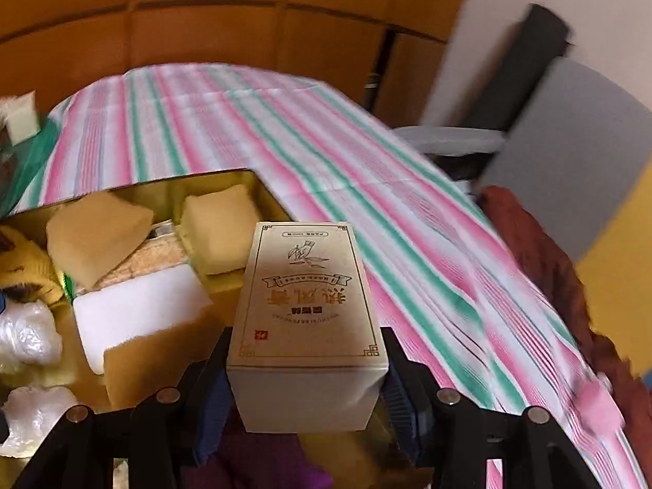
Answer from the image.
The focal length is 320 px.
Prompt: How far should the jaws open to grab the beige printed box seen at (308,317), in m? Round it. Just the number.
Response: 0.05

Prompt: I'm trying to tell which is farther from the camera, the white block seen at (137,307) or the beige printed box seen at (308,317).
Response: white block

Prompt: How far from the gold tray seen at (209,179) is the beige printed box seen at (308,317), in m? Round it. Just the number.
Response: 0.20

